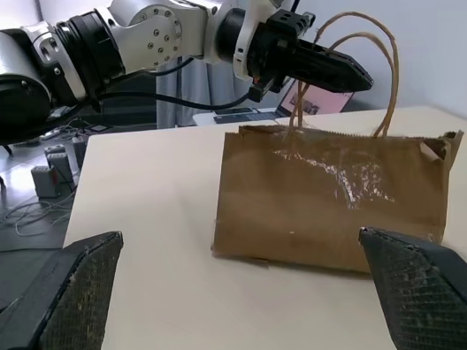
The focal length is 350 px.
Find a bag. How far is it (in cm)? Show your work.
Pixel: (334, 196)
Edge pixels: (226, 136), (453, 163)
Apparent size = √((453 - 226)² + (163 - 136)²) = 229 px
Real size ≈ 19.9 cm
Distance from the camera = focal length · real size / apparent size = 350 · 19.9 / 229 = 30.4 cm
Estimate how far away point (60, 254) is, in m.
0.077
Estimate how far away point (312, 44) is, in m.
0.306
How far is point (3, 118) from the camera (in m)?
0.266
